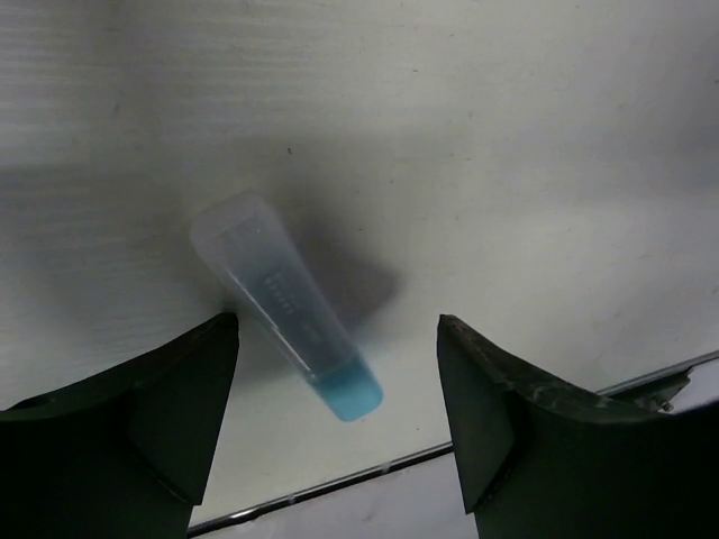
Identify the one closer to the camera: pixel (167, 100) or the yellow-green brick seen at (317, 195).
can't see any yellow-green brick
Is the distance from the camera to pixel (618, 162) smaller than the distance from the camera to pixel (571, 300)?
yes
I'd like the distance from the camera to pixel (100, 89). I need it in cm.
9.0
